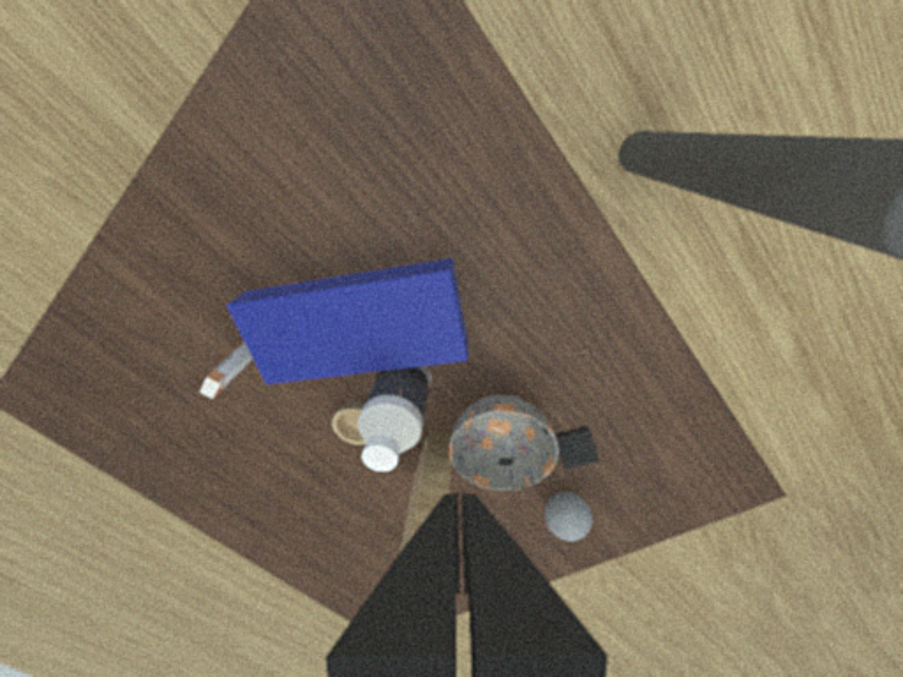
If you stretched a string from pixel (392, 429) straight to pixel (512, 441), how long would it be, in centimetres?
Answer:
18.3
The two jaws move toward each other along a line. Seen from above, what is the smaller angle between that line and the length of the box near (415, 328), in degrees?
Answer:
10
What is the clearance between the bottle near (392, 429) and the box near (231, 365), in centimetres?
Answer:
13.6
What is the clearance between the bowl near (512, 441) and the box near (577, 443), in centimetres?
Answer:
2.3
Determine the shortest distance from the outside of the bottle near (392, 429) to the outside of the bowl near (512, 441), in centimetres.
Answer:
3.6
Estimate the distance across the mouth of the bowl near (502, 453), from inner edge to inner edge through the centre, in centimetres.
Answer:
11.1
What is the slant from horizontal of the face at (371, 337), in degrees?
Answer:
0
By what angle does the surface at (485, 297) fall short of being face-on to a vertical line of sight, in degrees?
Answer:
0
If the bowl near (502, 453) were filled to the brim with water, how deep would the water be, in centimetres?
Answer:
5.4
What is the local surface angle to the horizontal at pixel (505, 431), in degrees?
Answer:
2
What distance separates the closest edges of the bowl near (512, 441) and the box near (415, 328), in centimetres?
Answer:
5.3
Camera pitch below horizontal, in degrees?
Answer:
61
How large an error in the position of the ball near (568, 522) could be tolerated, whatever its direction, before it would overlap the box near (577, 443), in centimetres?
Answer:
3.4
